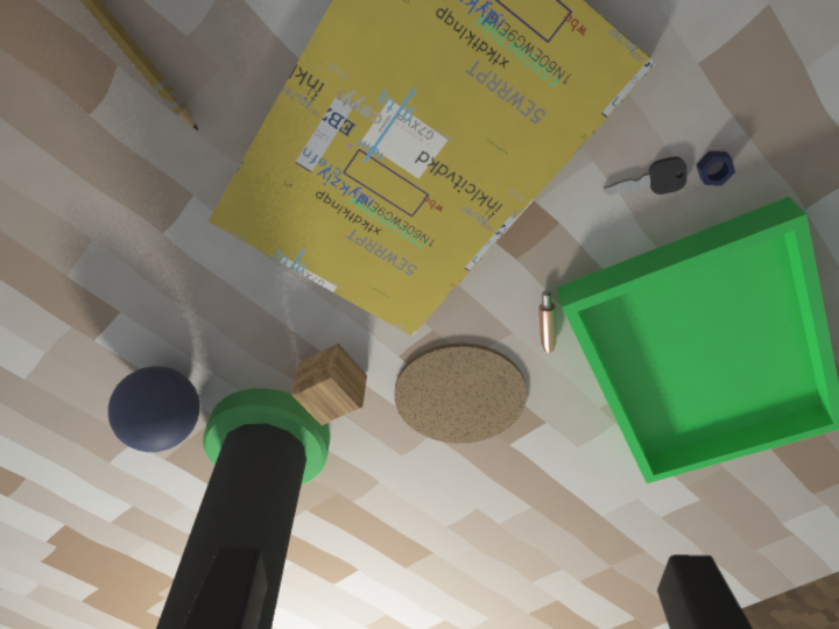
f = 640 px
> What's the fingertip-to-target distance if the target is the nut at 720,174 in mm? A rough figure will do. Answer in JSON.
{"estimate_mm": 295}
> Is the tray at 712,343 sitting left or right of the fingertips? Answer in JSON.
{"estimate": "right"}
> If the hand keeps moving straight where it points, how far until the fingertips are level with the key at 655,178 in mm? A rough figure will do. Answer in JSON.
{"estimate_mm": 253}
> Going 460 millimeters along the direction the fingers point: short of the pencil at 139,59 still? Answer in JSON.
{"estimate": false}
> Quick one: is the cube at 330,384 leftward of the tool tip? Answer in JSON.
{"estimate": true}
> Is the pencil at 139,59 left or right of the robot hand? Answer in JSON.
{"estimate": "left"}
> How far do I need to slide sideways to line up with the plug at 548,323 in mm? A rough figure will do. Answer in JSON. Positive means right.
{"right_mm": 70}
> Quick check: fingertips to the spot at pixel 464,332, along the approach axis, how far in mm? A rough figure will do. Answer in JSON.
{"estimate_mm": 264}
